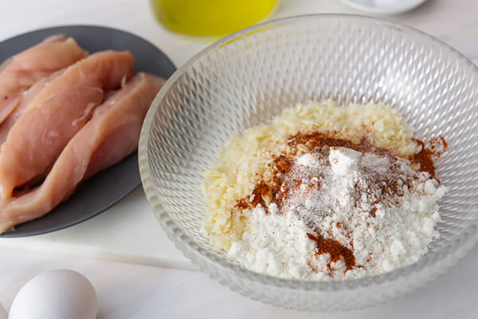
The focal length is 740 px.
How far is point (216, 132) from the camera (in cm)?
52.3
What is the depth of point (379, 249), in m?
0.41
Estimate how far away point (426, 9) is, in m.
0.62
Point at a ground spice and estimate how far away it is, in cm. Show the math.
Location: (333, 250)
Edge pixels: (307, 234), (354, 265)
Size in the image = √((354 - 307)² + (265 - 234)²) = 56 px
Physical size ≈ 3.1 cm
Depth = focal length · physical size / size in the image = 740 · 3.1 / 56 = 41.0 cm
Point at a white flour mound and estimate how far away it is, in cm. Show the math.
Location: (342, 218)
Edge pixels: (228, 251), (444, 191)
Size in the image = √((444 - 228)² + (251 - 191)²) = 224 px
Physical size ≈ 12.7 cm
Depth = focal length · physical size / size in the image = 740 · 12.7 / 224 = 42.0 cm
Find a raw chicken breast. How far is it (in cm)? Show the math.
Location: (92, 74)
Edge pixels: (28, 106), (133, 60)
Size in the image = √((133 - 28)² + (106 - 60)²) = 115 px
Physical size ≈ 8.5 cm
Depth = focal length · physical size / size in the image = 740 · 8.5 / 115 = 54.7 cm
